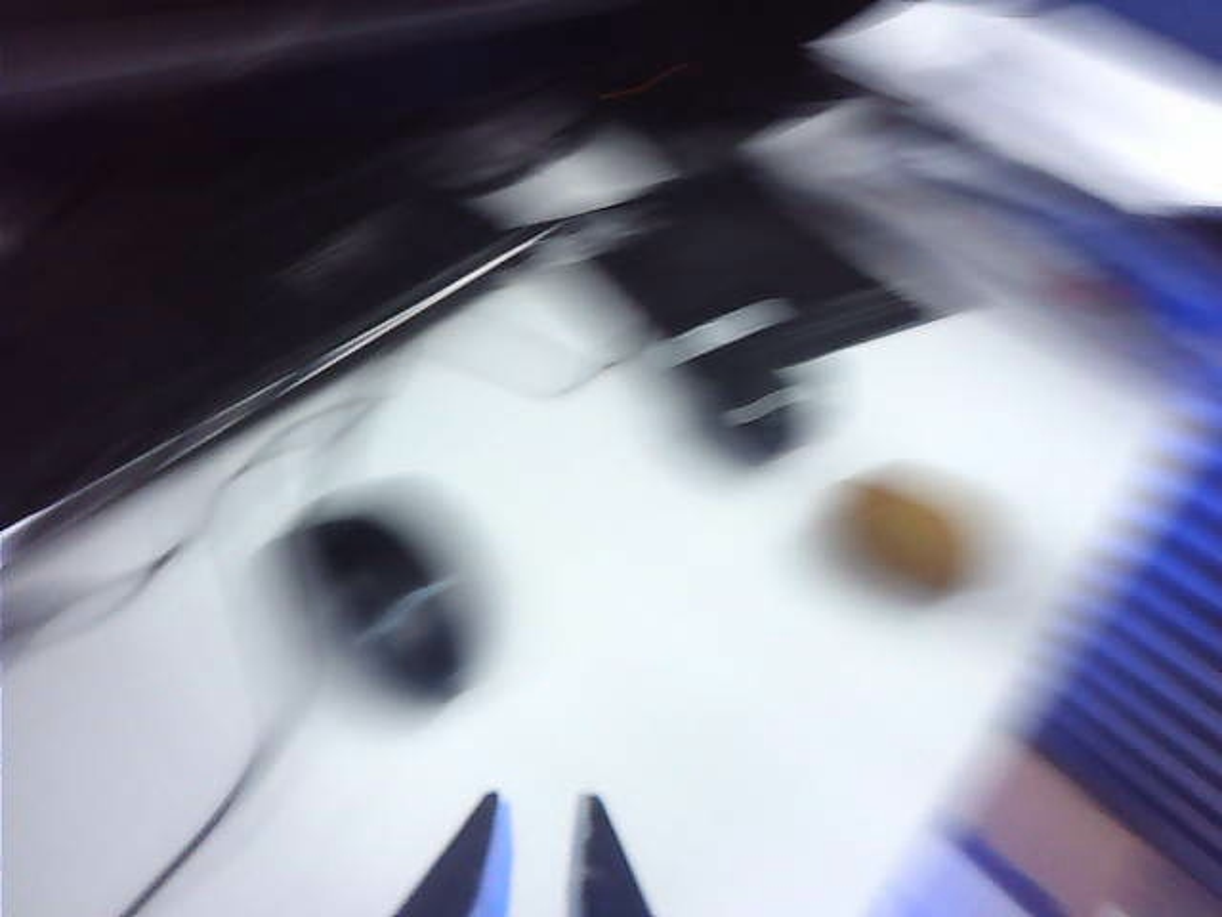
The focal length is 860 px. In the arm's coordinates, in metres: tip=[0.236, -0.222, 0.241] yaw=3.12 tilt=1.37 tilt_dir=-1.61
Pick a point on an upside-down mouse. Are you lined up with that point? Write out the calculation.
Upside-down mouse: pixel (755, 394)
Where the gripper would land if it went straight down: below the picture
Error right in the picture ≈ 0.088 m
Error up in the picture ≈ 0.321 m
Picture right, in the arm's axes = (cos(yaw), sin(yaw)) = (cos(3.12), sin(3.12)) = (-1.000, 0.022)
Picture up, in the arm's axes = (-sin(yaw), cos(yaw)) = (-0.022, -1.000)
Move = error right × picture right + error up × picture up = 0.088 × (-1.000, 0.022) + 0.321 × (-0.022, -1.000) = (-0.095, -0.319) m
New position = tip + move = (0.236, -0.222) + (-0.095, -0.319) = (0.141, -0.541) m
Distance to move = √((-0.095)² + (-0.319)²) = 0.333 m
Lined up (within 0.02 m)? 0.333 ≥ 0.02, so no
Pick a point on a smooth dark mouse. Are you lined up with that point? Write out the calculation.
Smooth dark mouse: pixel (382, 600)
Where the gripper would land if it went straight down: below the picture
Error right in the picture ≈ -0.075 m
Error up in the picture ≈ 0.182 m
Picture right, in the arm's axes = (cos(yaw), sin(yaw)) = (cos(3.12), sin(3.12)) = (-1.000, 0.022)
Picture up, in the arm's axes = (-sin(yaw), cos(yaw)) = (-0.022, -1.000)
Move = error right × picture right + error up × picture up = -0.075 × (-1.000, 0.022) + 0.182 × (-0.022, -1.000) = (0.071, -0.184) m
New position = tip + move = (0.236, -0.222) + (0.071, -0.184) = (0.307, -0.406) m
Distance to move = √(0.071² + (-0.184)²) = 0.197 m
Lined up (within 0.02 m)? 0.197 ≥ 0.02, so no
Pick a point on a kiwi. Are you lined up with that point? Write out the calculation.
Kiwi: pixel (904, 530)
Where the gripper would land if it went straight down: below the picture
Error right in the picture ≈ 0.157 m
Error up in the picture ≈ 0.249 m
Picture right, in the arm's axes = (cos(yaw), sin(yaw)) = (cos(3.12), sin(3.12)) = (-1.000, 0.022)
Picture up, in the arm's axes = (-sin(yaw), cos(yaw)) = (-0.022, -1.000)
Move = error right × picture right + error up × picture up = 0.157 × (-1.000, 0.022) + 0.249 × (-0.022, -1.000) = (-0.162, -0.246) m
New position = tip + move = (0.236, -0.222) + (-0.162, -0.246) = (0.074, -0.468) m
Distance to move = √((-0.162)² + (-0.246)²) = 0.295 m
Lined up (within 0.02 m)? 0.295 ≥ 0.02, so no
